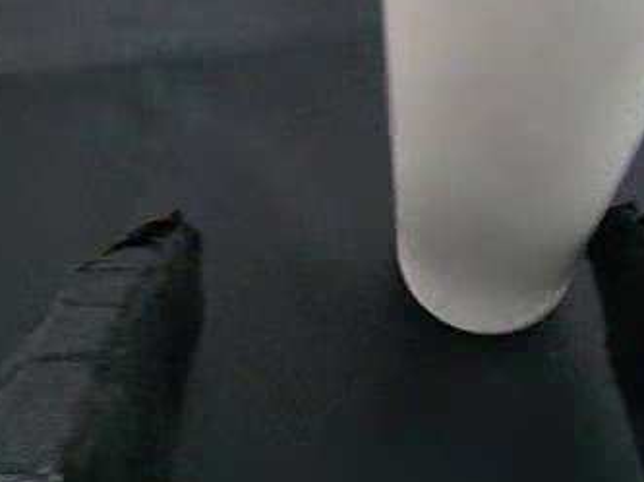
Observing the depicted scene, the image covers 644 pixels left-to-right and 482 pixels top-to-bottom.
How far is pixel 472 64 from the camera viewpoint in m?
0.07

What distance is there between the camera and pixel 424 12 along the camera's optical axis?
0.241ft

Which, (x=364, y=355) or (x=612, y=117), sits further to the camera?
(x=364, y=355)

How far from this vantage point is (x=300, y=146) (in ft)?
0.47

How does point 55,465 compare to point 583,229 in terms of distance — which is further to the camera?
point 583,229

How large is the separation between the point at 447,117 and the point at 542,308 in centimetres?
4.3

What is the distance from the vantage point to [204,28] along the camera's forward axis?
0.17 meters

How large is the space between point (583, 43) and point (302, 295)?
2.67 inches

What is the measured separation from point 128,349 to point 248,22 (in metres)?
0.11

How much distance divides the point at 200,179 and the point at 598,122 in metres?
0.09

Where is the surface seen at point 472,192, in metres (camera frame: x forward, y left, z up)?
(0.086, -0.016, 0.005)

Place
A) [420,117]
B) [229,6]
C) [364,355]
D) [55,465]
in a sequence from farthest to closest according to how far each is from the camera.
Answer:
[229,6], [364,355], [420,117], [55,465]

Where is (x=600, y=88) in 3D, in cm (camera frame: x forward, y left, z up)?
(7.2, -2.6, 1.4)

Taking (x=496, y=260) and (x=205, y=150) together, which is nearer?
(x=496, y=260)

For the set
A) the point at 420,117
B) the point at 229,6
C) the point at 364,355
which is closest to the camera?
the point at 420,117

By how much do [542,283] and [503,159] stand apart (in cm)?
3.0

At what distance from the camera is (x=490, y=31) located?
70mm

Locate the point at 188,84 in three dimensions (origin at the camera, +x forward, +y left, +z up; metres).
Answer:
(0.158, 0.027, 0.032)

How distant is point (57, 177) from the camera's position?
15.0 cm

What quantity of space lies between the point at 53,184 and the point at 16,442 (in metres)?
0.09

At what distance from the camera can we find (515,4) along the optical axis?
2.60 inches

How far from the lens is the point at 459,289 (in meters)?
0.11

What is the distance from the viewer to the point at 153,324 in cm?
8.1
